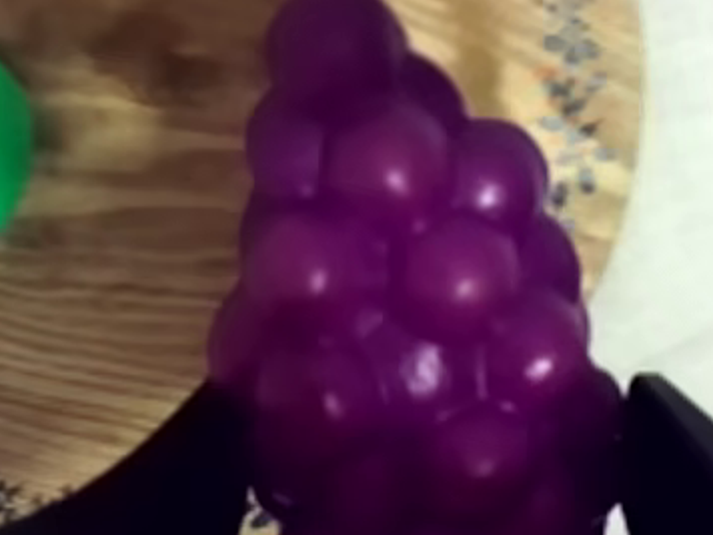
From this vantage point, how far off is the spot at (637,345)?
about 28.0 cm
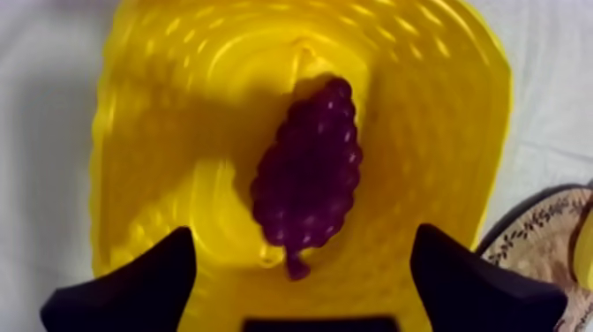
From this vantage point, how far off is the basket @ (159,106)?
about 18.5 cm
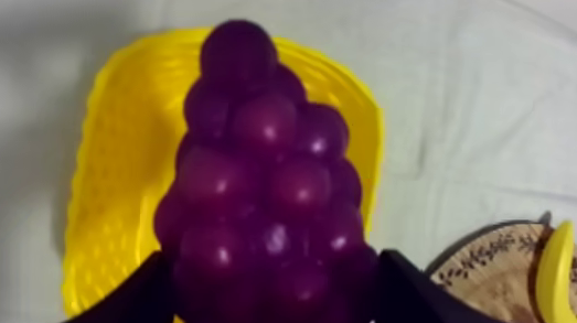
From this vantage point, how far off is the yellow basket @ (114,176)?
about 29.6 cm
